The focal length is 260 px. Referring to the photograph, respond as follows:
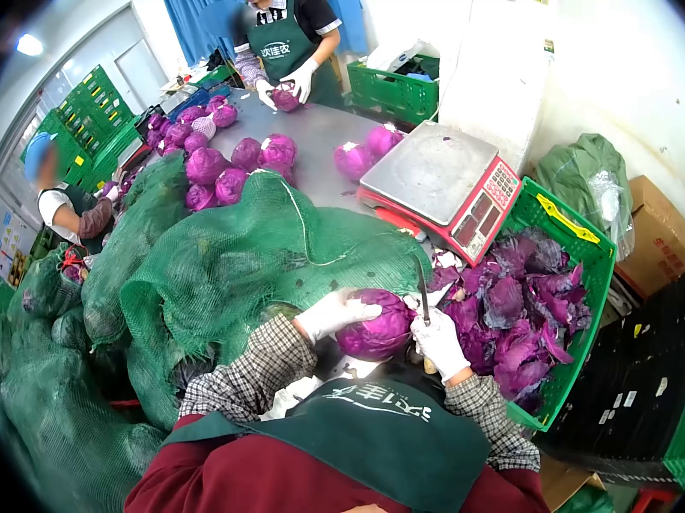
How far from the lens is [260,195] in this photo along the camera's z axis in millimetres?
478

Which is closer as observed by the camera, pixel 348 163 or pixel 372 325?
pixel 372 325

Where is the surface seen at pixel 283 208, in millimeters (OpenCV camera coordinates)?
(-118, -95, 510)

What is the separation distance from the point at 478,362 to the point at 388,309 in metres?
0.268

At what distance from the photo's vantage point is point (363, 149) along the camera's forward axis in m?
0.634

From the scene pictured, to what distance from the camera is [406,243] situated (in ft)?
1.610

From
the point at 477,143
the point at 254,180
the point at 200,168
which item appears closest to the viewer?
the point at 254,180

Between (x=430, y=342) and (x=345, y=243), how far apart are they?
0.274 m

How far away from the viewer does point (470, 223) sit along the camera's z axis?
19.61 inches

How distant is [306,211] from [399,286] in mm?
246

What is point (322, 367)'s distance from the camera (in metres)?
0.508

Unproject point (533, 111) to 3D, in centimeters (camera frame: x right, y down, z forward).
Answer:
(79.1, -62.0, 75.9)

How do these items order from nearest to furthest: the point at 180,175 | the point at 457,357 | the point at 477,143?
the point at 457,357 < the point at 477,143 < the point at 180,175

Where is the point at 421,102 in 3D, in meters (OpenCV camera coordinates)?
(0.393, -0.795, 1.140)

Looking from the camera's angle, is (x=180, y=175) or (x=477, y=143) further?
(x=180, y=175)

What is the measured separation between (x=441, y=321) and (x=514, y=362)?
28.5 centimetres

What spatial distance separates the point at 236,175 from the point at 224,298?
1.382ft

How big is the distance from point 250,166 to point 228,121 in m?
0.502

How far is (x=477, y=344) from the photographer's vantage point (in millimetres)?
521

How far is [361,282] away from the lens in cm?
56.3

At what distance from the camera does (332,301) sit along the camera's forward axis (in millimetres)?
421

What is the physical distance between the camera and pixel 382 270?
55.9 centimetres

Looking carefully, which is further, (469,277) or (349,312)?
(469,277)
